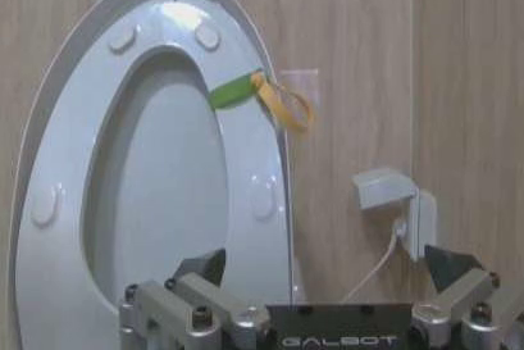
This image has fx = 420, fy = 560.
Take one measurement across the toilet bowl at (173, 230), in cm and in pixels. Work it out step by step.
Actual span ≈ 38.0 cm
Opposite edges: (15, 188), (291, 261)
Span in pixels = √((291 − 15)² + (261 − 188)²) = 285 px
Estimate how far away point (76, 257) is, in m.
0.554
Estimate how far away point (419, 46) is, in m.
0.913
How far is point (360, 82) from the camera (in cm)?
95.5
